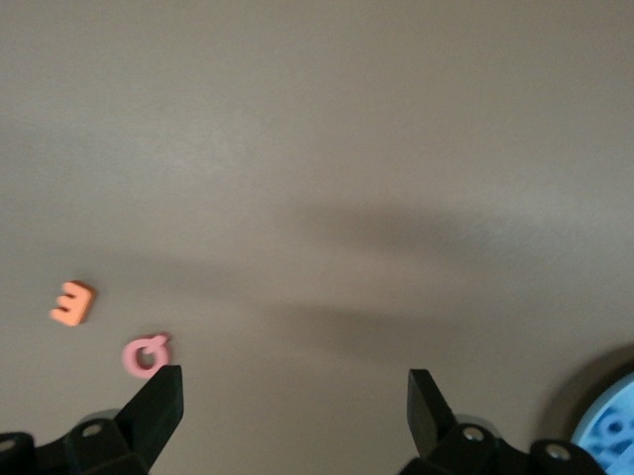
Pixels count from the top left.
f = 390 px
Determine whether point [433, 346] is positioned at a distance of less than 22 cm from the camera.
no
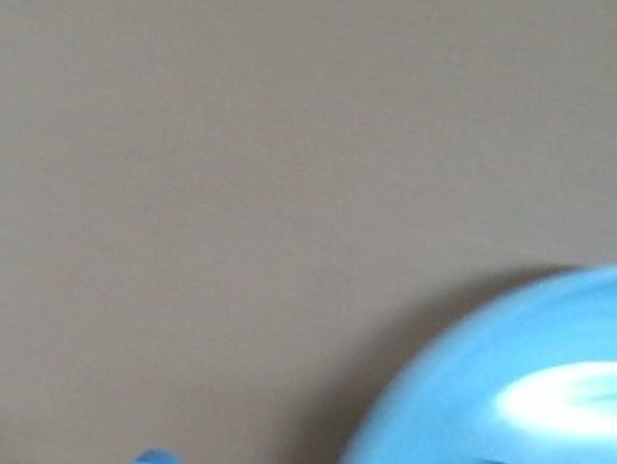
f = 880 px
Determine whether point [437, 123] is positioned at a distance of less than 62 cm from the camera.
yes
